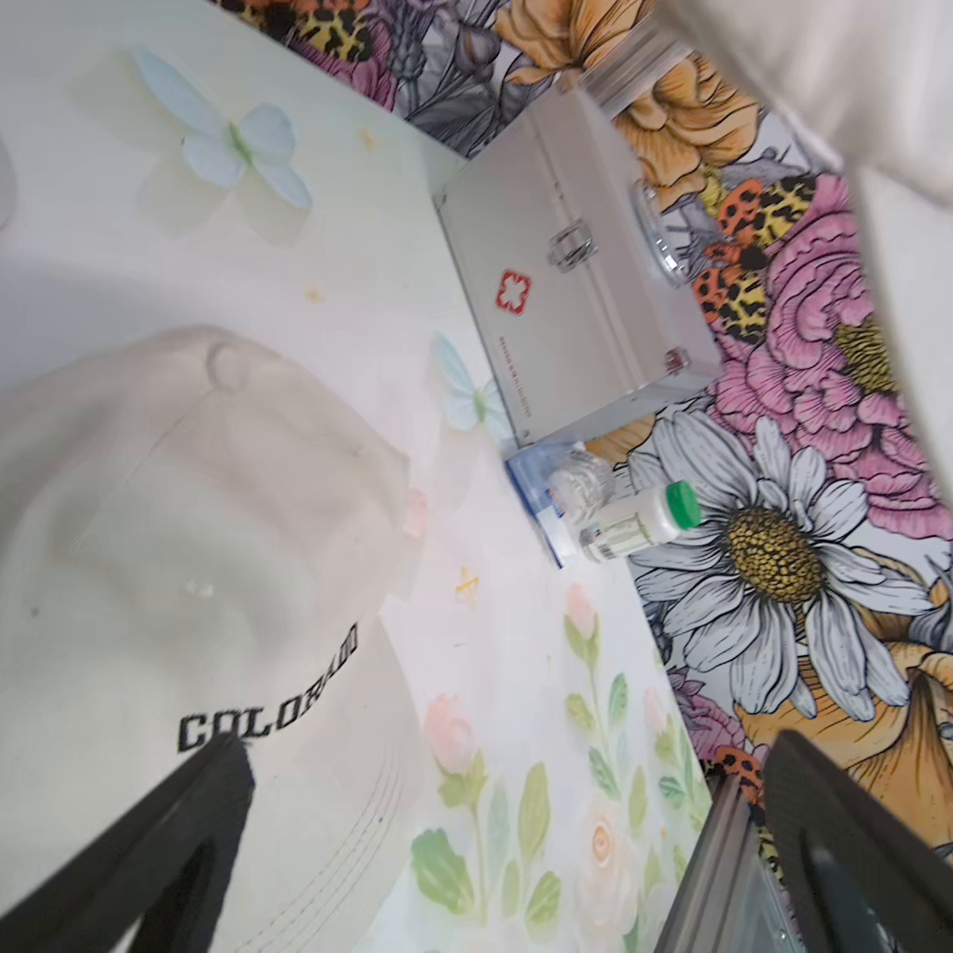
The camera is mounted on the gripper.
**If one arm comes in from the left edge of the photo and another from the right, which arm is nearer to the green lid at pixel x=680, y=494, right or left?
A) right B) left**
A

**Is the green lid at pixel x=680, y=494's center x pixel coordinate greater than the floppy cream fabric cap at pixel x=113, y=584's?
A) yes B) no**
A

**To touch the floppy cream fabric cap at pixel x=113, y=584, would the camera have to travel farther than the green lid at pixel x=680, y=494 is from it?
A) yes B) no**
B

